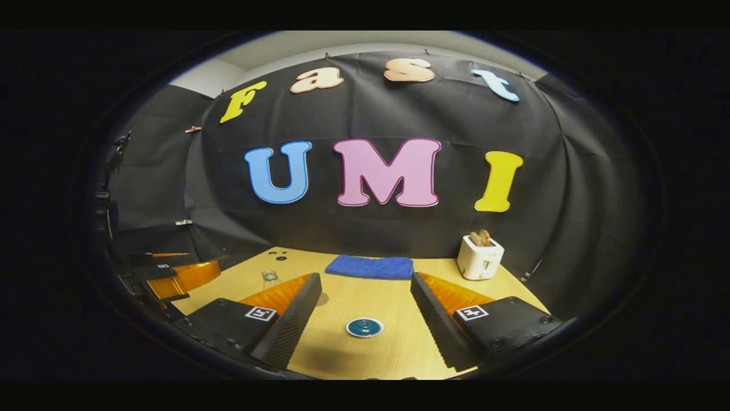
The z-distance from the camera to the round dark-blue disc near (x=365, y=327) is 34cm.
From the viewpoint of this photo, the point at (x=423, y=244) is 67cm away.
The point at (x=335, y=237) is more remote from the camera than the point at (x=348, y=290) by 16cm.
